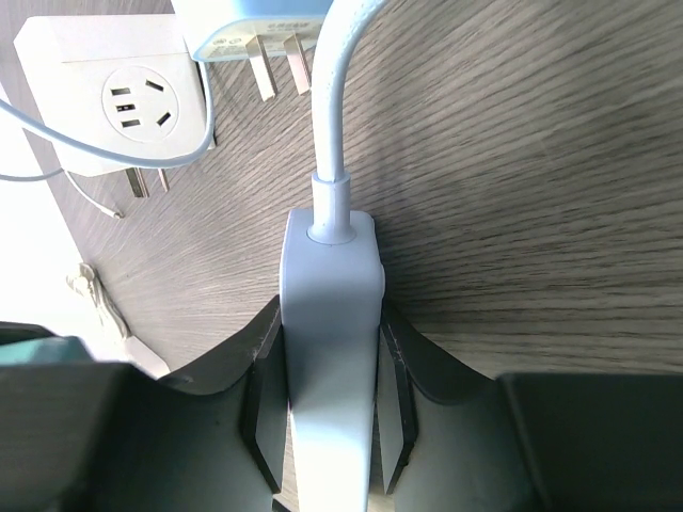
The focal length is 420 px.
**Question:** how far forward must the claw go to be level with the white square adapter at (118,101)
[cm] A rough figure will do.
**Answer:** 7 cm.

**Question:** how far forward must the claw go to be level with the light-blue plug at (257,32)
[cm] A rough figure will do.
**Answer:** 3 cm.

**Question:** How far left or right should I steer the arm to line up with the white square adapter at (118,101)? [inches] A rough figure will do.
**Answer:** Left by 4 in.

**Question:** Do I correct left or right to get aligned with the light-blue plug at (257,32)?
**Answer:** Left.

